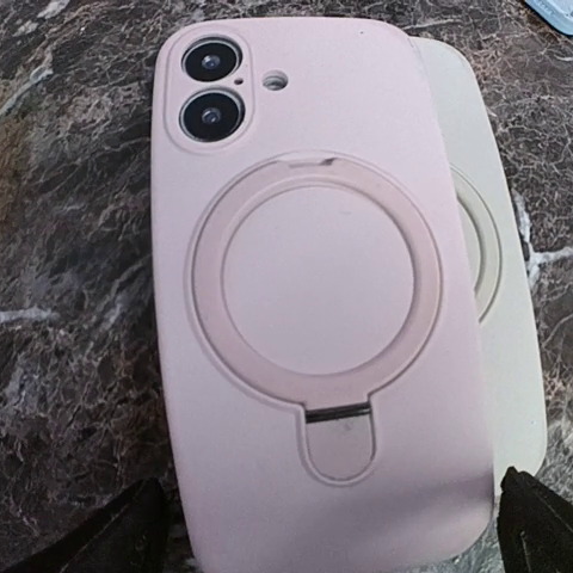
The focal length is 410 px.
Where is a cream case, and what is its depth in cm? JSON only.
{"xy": [504, 310], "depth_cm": 11.0}
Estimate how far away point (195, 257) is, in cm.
8.6
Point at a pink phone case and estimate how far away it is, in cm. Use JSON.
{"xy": [312, 275], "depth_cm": 8.9}
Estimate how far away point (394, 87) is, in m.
0.100
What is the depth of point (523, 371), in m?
0.107
